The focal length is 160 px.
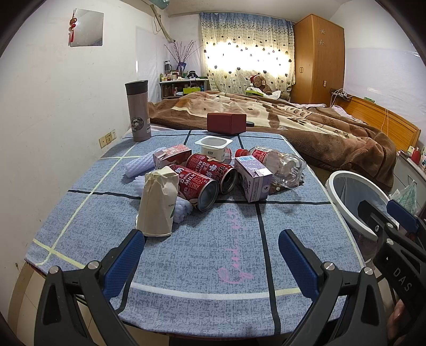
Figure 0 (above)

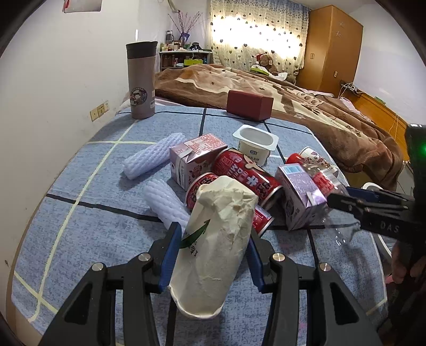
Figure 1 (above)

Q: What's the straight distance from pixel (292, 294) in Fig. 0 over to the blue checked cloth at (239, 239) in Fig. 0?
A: 4.0 inches
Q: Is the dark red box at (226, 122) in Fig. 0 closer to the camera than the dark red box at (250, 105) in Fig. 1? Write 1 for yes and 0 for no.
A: 0
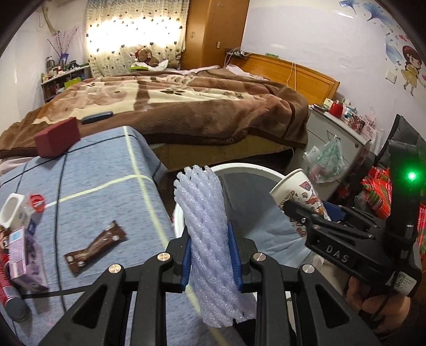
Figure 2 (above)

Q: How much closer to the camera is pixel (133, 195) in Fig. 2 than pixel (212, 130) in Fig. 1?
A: 4.6 inches
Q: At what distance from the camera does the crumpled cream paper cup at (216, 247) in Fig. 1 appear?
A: 3.3 inches
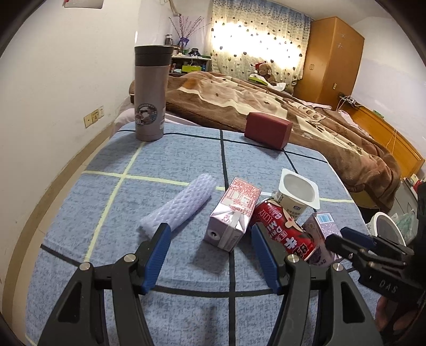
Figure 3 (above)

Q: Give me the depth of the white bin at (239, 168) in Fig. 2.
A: 11.7 inches
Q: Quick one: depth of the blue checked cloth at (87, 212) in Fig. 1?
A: 6.6 inches
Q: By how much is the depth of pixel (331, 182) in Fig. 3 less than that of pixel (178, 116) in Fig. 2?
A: 9.5 inches
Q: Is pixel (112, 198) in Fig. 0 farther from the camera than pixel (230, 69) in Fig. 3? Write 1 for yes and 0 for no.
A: 0
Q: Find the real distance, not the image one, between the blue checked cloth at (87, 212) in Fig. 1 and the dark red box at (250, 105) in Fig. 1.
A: 15.7 inches
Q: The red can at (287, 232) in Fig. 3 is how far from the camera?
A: 6.0 inches
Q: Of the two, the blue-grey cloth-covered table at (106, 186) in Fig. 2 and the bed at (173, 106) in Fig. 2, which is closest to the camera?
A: the blue-grey cloth-covered table
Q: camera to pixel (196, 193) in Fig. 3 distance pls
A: 7.8 inches
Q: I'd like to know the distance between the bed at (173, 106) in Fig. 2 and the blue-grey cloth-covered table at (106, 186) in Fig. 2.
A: 18.3 inches
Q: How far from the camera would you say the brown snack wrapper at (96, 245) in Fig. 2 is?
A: 5.9 inches
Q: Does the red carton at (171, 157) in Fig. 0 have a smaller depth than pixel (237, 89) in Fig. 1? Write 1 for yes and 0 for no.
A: 1
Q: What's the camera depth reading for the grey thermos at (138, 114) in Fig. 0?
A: 17.1 inches
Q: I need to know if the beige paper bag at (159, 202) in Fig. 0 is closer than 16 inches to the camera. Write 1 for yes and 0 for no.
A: 1
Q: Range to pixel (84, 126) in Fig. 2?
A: 18.1 inches
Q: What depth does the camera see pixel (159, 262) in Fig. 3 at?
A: 3.3 inches
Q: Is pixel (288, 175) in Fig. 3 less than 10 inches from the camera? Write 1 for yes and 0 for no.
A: 1
